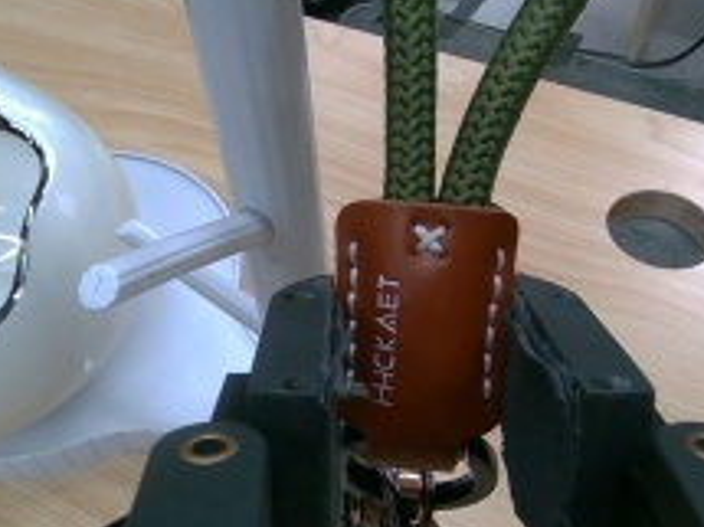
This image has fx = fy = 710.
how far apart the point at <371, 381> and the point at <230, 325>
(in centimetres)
About 21 centimetres apart.
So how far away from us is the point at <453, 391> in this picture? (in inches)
It's about 3 inches away.
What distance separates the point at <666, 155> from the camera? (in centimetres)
Somewhere near 36 centimetres.
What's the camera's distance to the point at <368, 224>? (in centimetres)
Close to 9 centimetres.
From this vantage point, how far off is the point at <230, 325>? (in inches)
Estimated at 11 inches.
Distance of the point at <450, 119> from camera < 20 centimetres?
No
